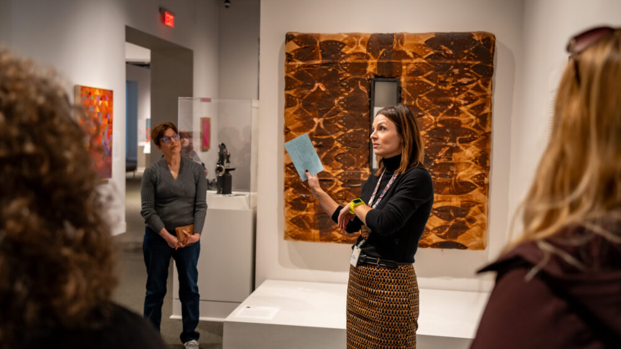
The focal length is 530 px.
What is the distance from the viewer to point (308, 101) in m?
4.44

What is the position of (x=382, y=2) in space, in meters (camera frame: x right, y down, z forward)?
(0.60, -1.43, 4.40)

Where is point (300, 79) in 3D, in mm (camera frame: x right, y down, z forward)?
(-81, -802, 4449)

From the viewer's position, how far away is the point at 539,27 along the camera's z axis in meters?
3.87

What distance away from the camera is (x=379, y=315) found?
2312 millimetres

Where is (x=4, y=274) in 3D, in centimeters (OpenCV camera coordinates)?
(-36, 12, 62)

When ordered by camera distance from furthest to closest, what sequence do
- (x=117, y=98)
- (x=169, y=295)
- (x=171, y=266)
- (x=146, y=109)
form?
(x=146, y=109), (x=117, y=98), (x=171, y=266), (x=169, y=295)

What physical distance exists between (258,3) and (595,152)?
10105 millimetres

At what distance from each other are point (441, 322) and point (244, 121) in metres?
2.34

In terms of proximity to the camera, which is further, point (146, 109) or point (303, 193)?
point (146, 109)

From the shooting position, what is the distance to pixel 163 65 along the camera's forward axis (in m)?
9.58

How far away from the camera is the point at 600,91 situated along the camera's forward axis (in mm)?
799

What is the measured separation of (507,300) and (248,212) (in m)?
3.88

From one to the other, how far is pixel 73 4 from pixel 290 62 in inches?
139

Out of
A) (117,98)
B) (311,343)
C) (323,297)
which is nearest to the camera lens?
(311,343)

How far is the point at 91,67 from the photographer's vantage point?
22.4ft

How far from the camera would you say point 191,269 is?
3.74m

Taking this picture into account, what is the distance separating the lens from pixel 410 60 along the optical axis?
4.30 meters

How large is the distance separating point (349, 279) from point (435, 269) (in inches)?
83.7

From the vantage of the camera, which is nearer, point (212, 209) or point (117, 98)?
point (212, 209)

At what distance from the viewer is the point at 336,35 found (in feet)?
14.4

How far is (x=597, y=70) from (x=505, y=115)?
3.69 metres

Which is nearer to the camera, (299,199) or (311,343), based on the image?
(311,343)
